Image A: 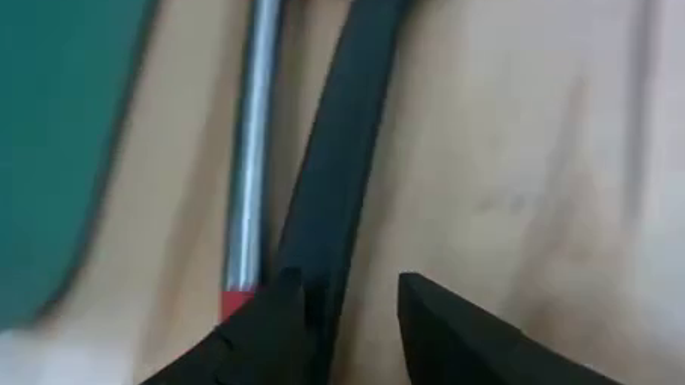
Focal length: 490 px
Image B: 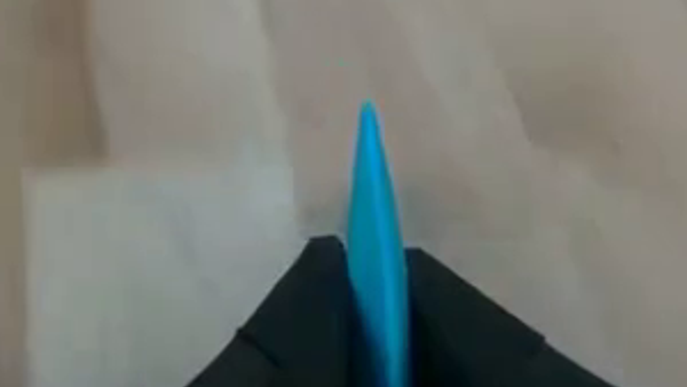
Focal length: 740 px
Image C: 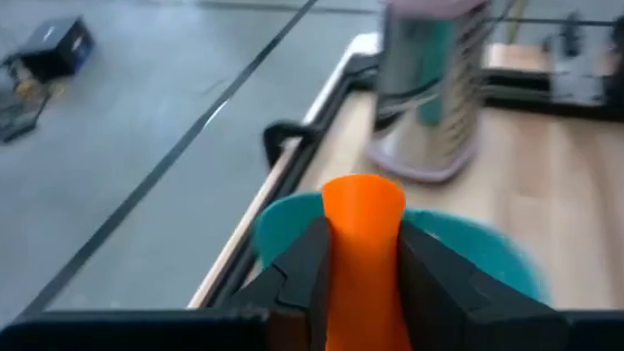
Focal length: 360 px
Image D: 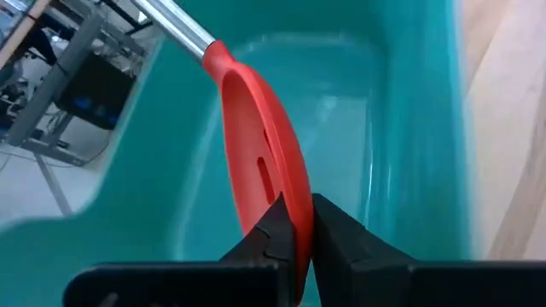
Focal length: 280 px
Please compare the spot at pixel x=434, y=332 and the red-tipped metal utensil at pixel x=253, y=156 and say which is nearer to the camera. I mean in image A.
The spot at pixel x=434, y=332.
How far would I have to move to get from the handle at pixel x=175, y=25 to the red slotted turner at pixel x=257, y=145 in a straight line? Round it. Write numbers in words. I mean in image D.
Seven centimetres.
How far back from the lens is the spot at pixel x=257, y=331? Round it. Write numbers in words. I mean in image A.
Seven centimetres.
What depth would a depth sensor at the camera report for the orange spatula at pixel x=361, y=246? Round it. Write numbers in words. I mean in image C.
Nine centimetres.
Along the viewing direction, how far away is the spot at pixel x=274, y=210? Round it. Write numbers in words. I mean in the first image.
Fourteen centimetres.
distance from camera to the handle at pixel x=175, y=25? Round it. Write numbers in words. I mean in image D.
Twelve centimetres.
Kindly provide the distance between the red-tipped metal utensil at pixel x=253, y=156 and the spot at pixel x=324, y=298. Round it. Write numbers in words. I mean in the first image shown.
Five centimetres.
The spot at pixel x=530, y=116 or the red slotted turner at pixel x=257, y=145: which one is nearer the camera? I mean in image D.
The red slotted turner at pixel x=257, y=145.
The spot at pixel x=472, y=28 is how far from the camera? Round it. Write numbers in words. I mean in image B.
Sixteen centimetres.
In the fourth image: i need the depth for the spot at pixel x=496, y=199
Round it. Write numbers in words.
Twenty-one centimetres.
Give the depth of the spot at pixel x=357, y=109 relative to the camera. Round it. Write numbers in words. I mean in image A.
Fourteen centimetres.
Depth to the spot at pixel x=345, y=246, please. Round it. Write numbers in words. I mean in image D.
Six centimetres.
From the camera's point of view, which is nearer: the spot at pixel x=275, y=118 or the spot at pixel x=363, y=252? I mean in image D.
The spot at pixel x=363, y=252.
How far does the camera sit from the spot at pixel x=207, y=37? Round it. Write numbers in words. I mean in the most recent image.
Twelve centimetres.
